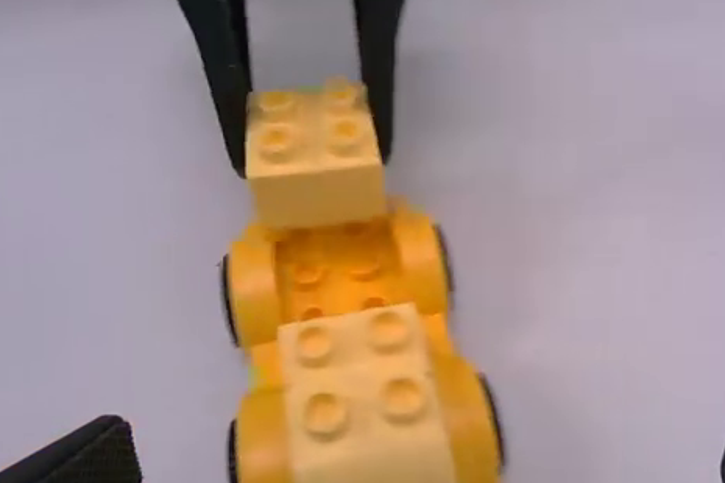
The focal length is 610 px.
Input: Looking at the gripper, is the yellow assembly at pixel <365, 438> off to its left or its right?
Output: left
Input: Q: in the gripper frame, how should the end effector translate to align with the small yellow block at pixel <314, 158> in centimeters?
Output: left 2.7, up 2.3
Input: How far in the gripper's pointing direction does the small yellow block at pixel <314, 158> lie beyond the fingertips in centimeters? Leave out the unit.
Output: 6.8
